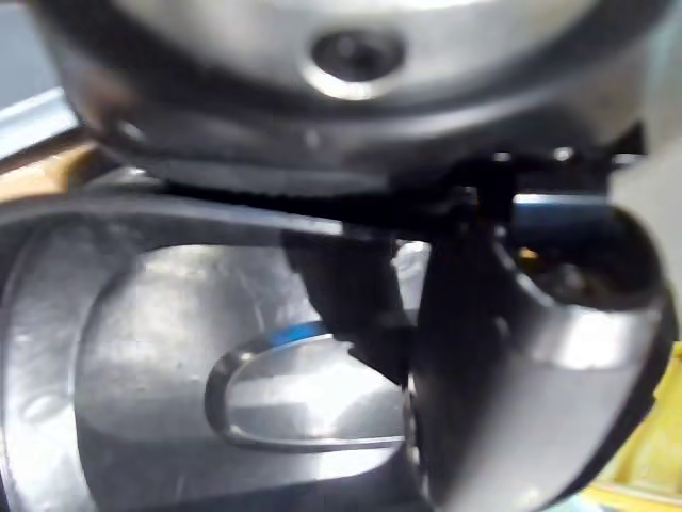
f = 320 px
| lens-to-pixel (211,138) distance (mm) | 64 |
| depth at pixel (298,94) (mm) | 60 |
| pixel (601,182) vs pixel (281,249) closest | pixel (601,182) |
